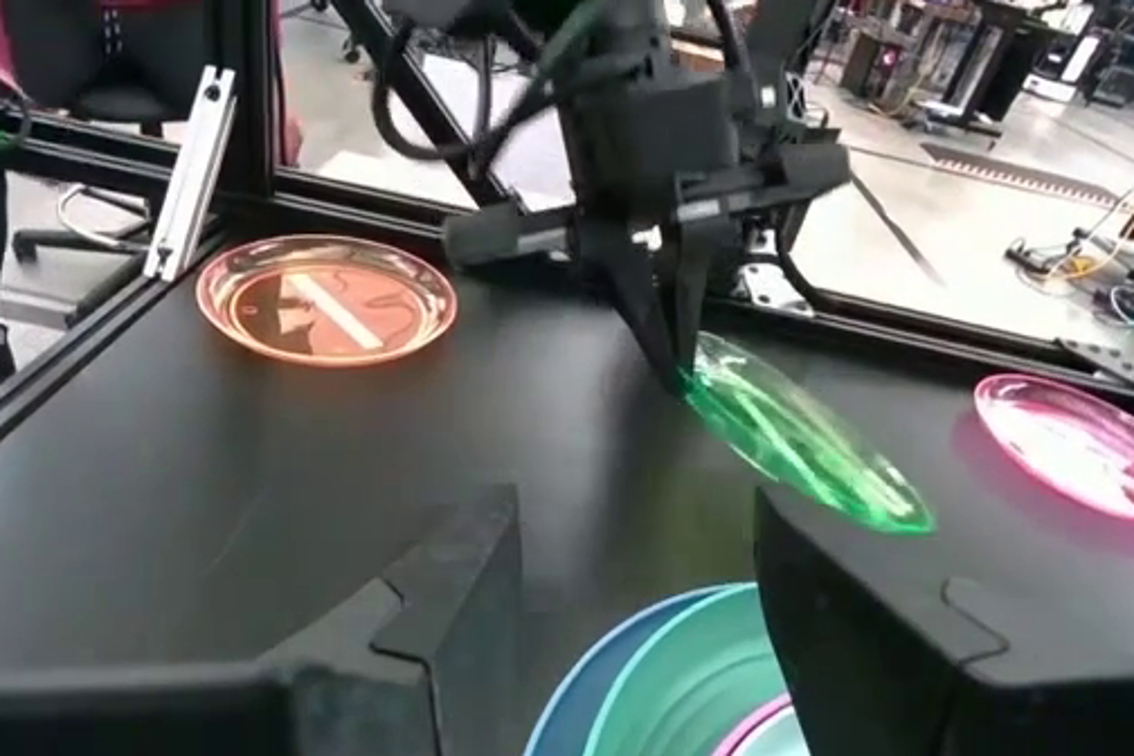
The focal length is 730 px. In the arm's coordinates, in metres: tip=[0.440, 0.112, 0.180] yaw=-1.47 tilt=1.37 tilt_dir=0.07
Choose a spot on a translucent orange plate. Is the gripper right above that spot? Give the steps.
Translucent orange plate: pixel (329, 302)
Going straight down, the gripper lands: below the picture
Offset right in the picture ≈ -0.129 m
Offset up in the picture ≈ 0.333 m
Picture right, in the arm's axes = (cos(yaw), sin(yaw)) = (cos(-1.47), sin(-1.47)) = (0.101, -0.995)
Picture up, in the arm's axes = (-sin(yaw), cos(yaw)) = (0.995, 0.101)
Move = offset right × picture right + offset up × picture up = -0.129 × (0.101, -0.995) + 0.333 × (0.995, 0.101) = (0.318, 0.162) m
Goal = tip + move = (0.440, 0.112) + (0.318, 0.162) = (0.758, 0.274) m
Distance to move = √(0.318² + 0.162²) = 0.357 m
Lined up (within 0.02 m)? 0.357 ≥ 0.02, so no
